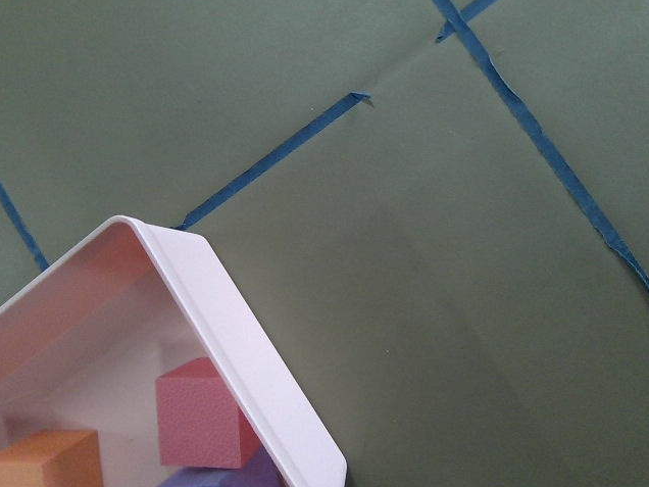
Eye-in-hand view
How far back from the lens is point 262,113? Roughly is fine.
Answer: Point 262,113 has a depth from the camera of 38 cm.
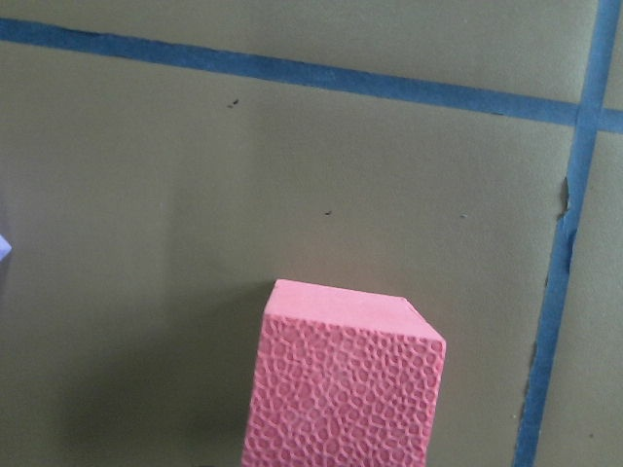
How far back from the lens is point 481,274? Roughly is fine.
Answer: Point 481,274 has a depth from the camera of 21 cm.
